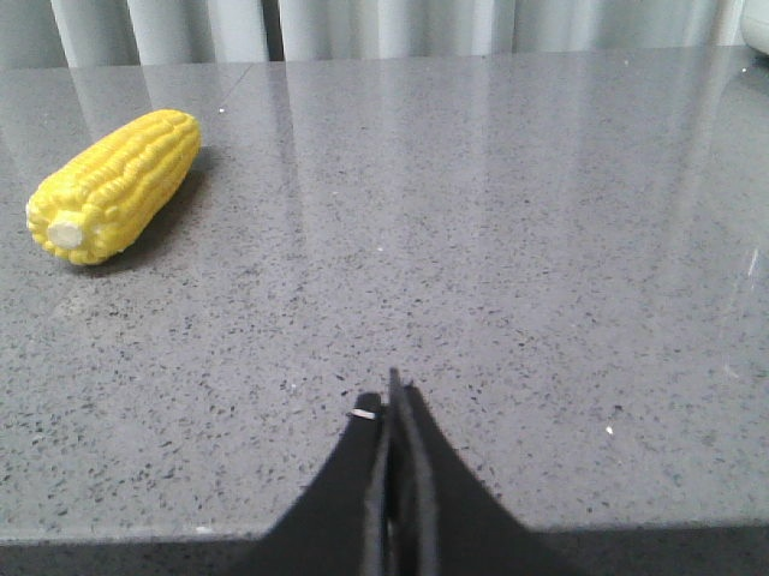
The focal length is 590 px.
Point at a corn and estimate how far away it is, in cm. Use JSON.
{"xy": [118, 184], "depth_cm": 28.8}
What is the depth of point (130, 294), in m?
0.277
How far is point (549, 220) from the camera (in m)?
0.330
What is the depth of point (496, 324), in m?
0.248
